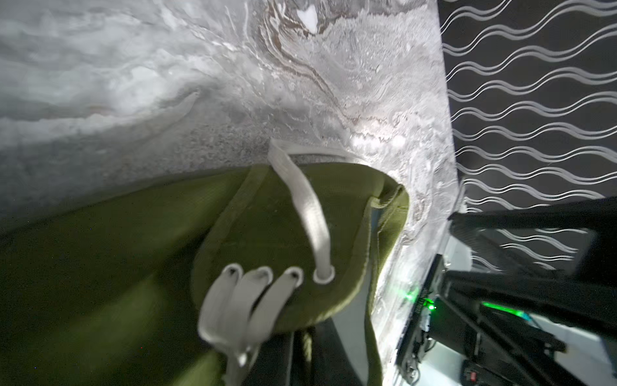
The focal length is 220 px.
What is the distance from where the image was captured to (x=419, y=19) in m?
0.28

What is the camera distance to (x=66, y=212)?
0.277ft

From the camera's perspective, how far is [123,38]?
0.09 m

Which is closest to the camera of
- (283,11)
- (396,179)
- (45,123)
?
(45,123)

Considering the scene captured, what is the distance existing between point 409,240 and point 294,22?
0.957ft

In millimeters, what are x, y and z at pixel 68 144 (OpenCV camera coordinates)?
(-94, -18, 83)

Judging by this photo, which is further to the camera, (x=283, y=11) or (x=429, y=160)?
(x=429, y=160)

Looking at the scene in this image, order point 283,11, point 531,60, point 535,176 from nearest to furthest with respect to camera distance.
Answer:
1. point 283,11
2. point 531,60
3. point 535,176

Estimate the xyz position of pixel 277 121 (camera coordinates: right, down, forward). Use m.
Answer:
(-0.022, -0.046, 0.147)

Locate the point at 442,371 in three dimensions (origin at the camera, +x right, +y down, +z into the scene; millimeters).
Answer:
(212, 266, 365)

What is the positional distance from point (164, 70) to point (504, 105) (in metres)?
0.52

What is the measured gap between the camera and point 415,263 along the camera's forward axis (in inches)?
13.74

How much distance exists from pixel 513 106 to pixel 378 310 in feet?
1.32

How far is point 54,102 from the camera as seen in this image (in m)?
0.08

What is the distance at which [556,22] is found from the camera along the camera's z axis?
0.30m

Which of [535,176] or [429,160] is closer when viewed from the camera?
[429,160]

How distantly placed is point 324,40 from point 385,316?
30.3cm

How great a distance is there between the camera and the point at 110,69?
0.290 ft

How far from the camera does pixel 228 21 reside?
119 millimetres

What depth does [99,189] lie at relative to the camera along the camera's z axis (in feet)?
0.30

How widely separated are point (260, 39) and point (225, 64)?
0.03 meters

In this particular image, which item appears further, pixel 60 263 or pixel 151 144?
pixel 151 144

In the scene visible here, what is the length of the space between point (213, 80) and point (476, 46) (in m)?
0.45
